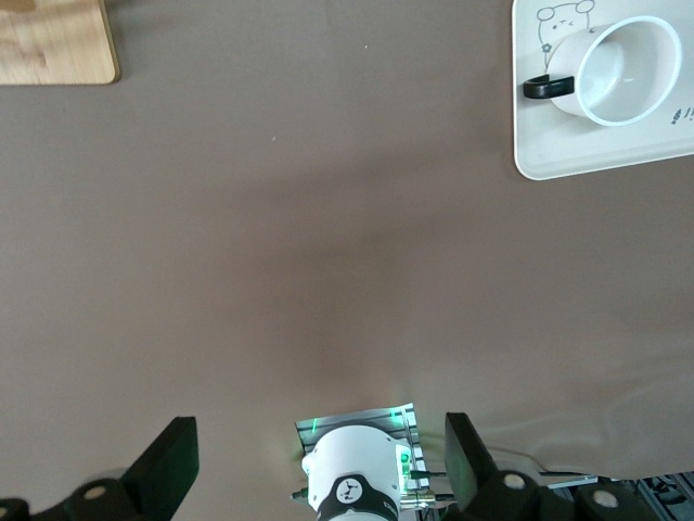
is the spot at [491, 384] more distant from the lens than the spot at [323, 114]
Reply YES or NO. YES.
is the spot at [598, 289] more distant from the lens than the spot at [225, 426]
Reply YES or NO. NO.
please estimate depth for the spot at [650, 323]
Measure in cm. The spot at [650, 323] sits about 61.4 centimetres away.
